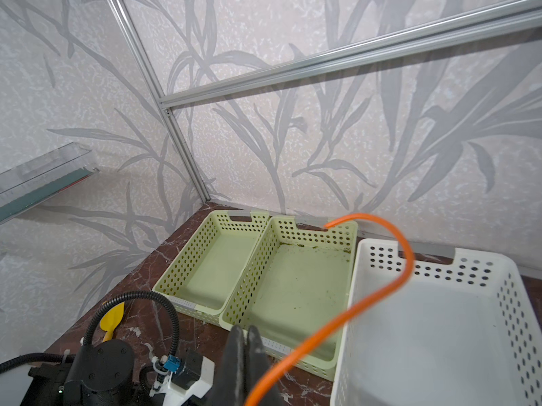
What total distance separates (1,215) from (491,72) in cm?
93.7

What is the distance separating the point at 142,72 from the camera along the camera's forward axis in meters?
0.708

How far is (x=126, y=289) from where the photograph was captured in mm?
649

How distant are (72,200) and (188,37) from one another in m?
0.540

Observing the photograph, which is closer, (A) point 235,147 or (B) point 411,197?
(B) point 411,197

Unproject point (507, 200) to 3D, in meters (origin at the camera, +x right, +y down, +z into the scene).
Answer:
(0.402, -0.004, 0.448)

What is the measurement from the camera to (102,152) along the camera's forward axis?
64.8cm

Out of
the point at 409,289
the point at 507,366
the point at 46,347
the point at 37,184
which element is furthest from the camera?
the point at 46,347

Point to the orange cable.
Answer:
(347, 318)

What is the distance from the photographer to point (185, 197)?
2.987 feet

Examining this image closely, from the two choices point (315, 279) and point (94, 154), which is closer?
point (315, 279)

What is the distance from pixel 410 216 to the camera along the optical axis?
0.554 m

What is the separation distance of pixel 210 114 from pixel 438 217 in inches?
24.82

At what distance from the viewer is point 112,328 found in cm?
54.3

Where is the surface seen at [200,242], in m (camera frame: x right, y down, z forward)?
(-0.212, 0.109, 0.654)

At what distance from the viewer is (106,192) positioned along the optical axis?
0.671 m

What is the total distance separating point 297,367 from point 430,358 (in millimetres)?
205

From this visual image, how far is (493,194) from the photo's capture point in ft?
1.484
